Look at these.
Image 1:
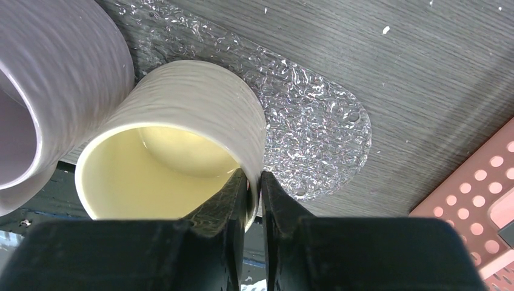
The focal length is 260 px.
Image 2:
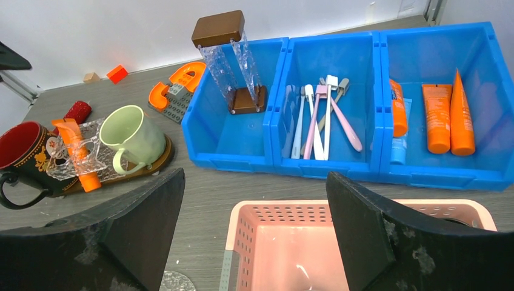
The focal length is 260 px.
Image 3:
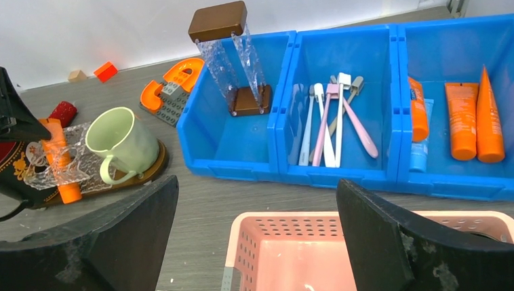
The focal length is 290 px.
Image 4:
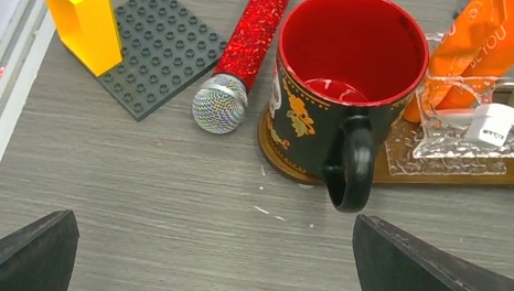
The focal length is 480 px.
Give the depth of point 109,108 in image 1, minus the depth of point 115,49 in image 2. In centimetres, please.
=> -56.5 cm
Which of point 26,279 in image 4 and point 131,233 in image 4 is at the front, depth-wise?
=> point 26,279 in image 4
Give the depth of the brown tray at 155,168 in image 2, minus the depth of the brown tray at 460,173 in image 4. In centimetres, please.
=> 8.4 cm
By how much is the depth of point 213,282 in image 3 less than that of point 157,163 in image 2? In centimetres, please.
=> 10.3 cm
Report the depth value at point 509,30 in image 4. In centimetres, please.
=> 34.6 cm
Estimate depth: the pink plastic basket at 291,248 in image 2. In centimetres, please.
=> 38.6 cm
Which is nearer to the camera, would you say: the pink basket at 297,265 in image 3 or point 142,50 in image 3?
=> the pink basket at 297,265 in image 3
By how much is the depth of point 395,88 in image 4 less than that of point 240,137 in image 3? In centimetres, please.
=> 15.6 cm
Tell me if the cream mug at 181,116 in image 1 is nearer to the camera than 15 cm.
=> yes
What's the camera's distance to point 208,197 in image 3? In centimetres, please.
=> 48.4 cm
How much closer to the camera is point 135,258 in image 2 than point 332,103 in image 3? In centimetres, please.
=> 41.9 cm
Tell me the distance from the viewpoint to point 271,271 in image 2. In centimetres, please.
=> 37.6 cm
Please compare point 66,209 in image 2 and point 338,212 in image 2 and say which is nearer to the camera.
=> point 338,212 in image 2
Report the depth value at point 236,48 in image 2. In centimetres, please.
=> 42.0 cm
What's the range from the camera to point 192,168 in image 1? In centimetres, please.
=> 19.5 cm
